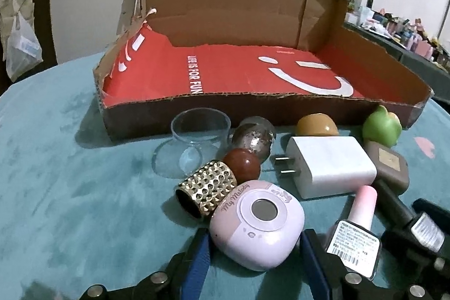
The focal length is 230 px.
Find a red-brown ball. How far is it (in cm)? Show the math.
Location: (242, 163)
Edge pixels: (232, 172), (256, 156)
Size in pixels = sqrt((256 - 232)^2 + (172 - 156)^2) = 29 px
True size: about 1.9 cm
Depth = focal length * true size / size in pixels = 230 * 1.9 / 29 = 15.1 cm
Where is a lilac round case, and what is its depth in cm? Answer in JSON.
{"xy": [257, 225], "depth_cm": 10.7}
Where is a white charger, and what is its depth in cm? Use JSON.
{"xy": [329, 163], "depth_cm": 14.6}
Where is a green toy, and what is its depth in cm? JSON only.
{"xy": [381, 126], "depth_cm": 18.7}
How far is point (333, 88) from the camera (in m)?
0.288
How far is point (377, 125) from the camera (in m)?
0.189
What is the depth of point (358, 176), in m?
0.148
